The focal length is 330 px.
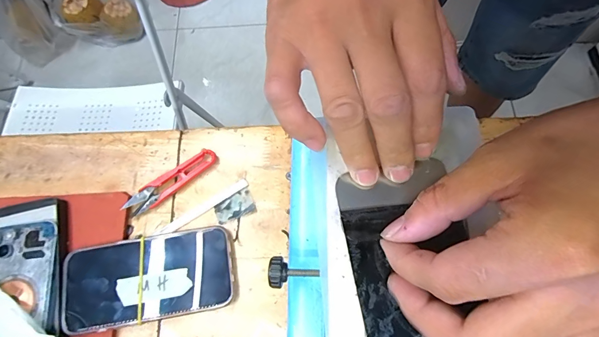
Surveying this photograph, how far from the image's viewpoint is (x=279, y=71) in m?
0.160

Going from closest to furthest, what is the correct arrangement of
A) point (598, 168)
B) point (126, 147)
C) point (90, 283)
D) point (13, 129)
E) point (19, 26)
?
point (598, 168) < point (90, 283) < point (126, 147) < point (13, 129) < point (19, 26)

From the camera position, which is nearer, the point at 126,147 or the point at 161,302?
the point at 161,302

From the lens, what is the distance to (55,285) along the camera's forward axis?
29.9 cm

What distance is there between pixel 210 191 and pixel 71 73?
1139mm

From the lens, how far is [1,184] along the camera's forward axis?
1.139 feet

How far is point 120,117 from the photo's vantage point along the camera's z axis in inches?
27.68

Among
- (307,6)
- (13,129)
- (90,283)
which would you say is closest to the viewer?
(307,6)

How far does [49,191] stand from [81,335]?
15.1cm

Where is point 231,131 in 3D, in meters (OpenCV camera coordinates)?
(-0.074, -0.041, 0.362)

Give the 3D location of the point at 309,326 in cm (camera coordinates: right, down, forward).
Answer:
(0.7, 10.7, 22.6)

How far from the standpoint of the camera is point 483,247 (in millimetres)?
127

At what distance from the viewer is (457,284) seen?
133 mm

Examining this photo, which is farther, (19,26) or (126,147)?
(19,26)

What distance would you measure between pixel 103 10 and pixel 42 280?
3.684 ft

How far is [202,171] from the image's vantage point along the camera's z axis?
34.7 cm

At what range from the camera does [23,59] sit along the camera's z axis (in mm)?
1139

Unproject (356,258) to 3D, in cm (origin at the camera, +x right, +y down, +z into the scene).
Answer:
(3.2, 5.1, 18.6)

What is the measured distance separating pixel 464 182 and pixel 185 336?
27.0cm

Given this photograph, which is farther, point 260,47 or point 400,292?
point 260,47

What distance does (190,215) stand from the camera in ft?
1.101

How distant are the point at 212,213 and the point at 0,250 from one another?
0.632 feet

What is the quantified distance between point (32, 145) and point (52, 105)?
1.429 ft
